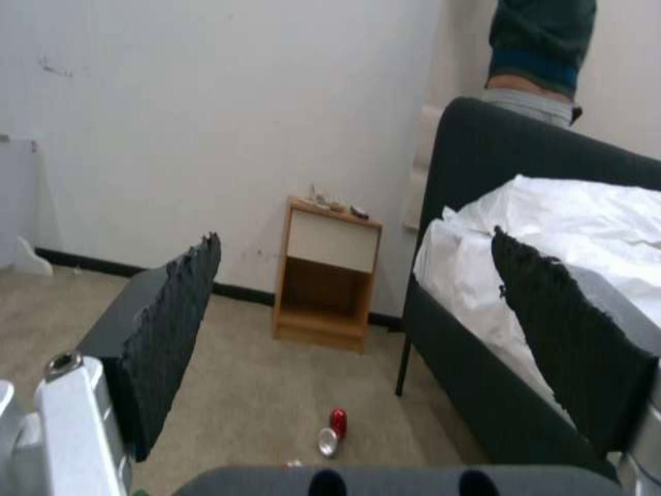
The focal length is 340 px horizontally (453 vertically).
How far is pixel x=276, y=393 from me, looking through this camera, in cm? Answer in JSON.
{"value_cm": 107.5}

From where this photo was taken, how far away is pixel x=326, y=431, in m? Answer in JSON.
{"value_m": 0.905}

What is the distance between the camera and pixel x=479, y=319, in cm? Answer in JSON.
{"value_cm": 73.9}

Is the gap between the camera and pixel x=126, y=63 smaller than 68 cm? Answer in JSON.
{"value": false}

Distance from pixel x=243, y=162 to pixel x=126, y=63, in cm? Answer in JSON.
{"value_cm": 56.4}

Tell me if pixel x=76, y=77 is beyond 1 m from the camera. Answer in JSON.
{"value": true}

